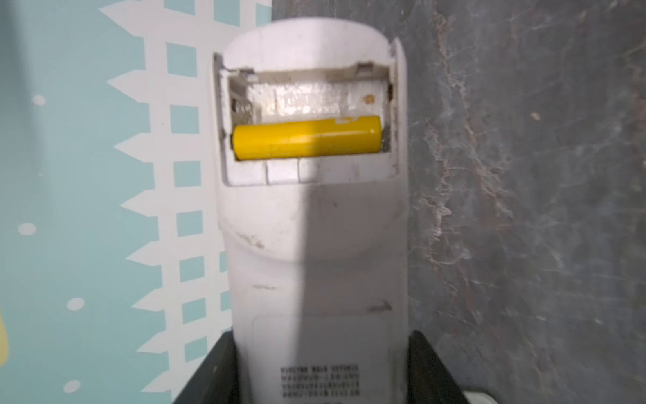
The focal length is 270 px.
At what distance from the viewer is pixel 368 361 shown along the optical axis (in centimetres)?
8.4

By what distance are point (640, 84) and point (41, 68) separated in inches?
15.87

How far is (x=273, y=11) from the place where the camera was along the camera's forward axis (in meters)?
0.298

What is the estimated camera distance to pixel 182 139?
323mm

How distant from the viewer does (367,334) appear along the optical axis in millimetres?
83

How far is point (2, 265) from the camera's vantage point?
264 mm

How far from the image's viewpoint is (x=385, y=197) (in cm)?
7.7

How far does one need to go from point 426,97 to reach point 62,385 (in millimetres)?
467

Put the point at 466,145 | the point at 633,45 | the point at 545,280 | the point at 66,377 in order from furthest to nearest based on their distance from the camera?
1. the point at 66,377
2. the point at 466,145
3. the point at 545,280
4. the point at 633,45

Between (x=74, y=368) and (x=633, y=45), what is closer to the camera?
(x=633, y=45)

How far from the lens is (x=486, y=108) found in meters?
0.141

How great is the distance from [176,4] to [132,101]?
108 mm

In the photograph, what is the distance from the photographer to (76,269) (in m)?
0.297

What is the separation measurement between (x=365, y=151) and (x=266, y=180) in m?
0.030

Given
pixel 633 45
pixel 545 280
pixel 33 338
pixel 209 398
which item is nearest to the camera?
pixel 209 398

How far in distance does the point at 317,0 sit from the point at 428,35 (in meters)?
0.125

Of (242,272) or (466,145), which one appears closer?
(242,272)

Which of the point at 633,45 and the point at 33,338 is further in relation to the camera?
the point at 33,338

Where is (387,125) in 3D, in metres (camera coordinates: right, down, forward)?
(0.020, -0.022, 0.082)

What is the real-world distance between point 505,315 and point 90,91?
0.379 m

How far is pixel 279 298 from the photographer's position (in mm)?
83

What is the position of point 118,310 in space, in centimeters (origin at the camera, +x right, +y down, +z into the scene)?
(-24.4, 12.1, 33.2)

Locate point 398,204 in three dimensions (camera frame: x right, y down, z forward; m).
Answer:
(0.021, 0.000, 0.078)
